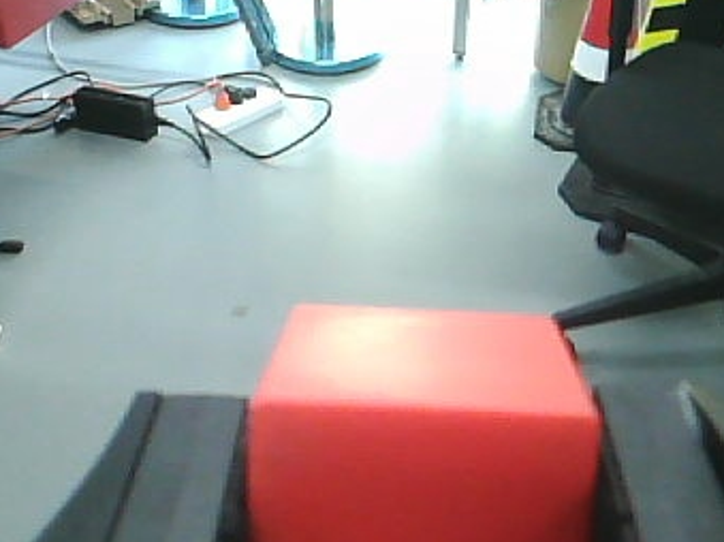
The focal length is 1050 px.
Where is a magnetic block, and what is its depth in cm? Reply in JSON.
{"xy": [423, 442], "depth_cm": 8.9}
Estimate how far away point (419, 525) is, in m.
0.090
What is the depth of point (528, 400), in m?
0.091
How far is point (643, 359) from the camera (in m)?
1.684
